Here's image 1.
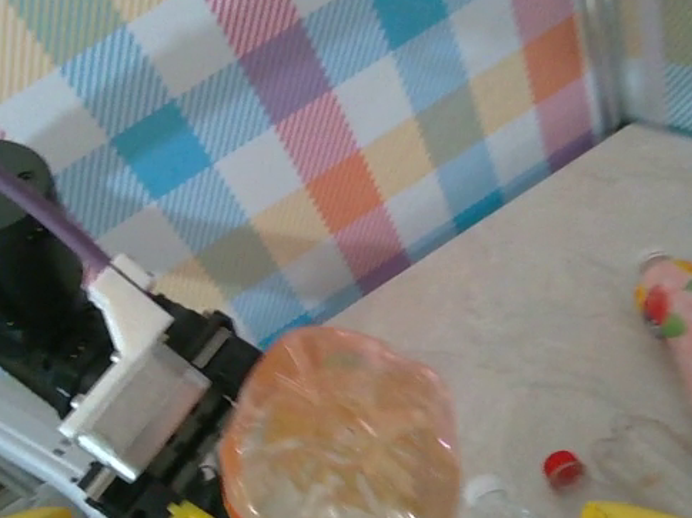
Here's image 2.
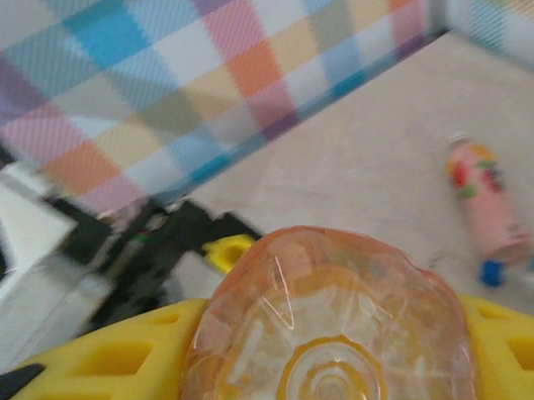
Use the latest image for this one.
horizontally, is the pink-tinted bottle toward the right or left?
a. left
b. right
b. right
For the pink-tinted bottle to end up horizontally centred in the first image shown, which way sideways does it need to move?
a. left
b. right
a. left
